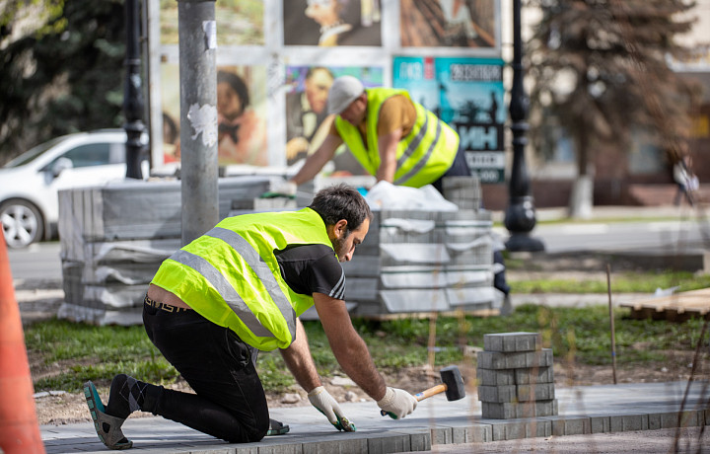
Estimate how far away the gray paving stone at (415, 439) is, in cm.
932.0
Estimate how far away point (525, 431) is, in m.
10.00
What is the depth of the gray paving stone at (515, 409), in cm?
1043.0
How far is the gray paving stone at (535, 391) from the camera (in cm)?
1041.4
